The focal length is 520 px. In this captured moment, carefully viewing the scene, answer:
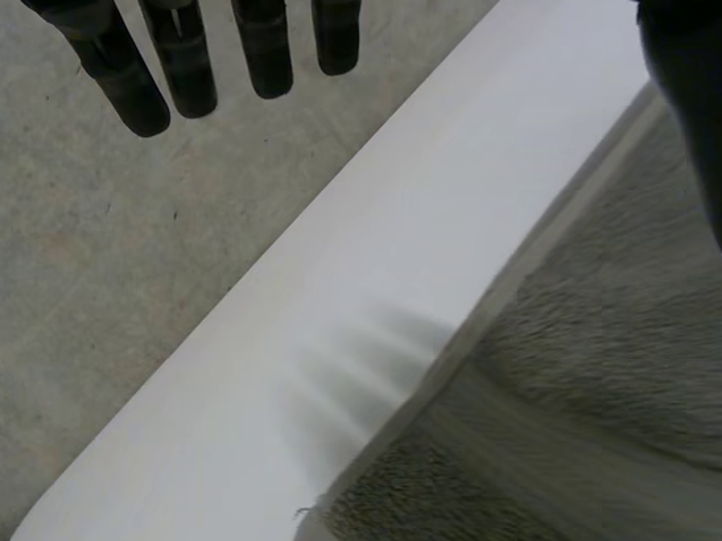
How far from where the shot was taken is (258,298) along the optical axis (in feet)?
1.672

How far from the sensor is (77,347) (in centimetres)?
51.8

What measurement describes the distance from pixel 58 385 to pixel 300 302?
0.919ft

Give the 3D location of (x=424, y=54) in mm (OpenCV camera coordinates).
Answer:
(81, -277, 657)

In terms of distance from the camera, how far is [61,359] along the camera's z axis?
513 mm

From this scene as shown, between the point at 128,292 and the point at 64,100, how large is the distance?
0.645 feet

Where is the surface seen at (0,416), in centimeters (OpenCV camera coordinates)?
(-35.0, 14.2, 49.5)

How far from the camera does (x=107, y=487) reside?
43.3 cm

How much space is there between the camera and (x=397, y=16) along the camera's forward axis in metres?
0.633

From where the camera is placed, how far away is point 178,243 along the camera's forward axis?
21.64 inches

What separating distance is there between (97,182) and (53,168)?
4.0cm

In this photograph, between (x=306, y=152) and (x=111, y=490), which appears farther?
(x=306, y=152)

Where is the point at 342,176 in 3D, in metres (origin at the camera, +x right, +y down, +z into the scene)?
(-0.022, -0.110, 0.604)

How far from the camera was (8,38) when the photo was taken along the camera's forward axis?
1.489 ft

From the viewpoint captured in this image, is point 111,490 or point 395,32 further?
point 395,32

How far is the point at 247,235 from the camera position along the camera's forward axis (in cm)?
58.3

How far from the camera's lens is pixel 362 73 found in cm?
62.2

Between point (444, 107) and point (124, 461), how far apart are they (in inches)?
18.04

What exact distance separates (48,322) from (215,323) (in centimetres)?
16.1

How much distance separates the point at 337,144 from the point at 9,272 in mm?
368

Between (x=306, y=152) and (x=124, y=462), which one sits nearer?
(x=124, y=462)
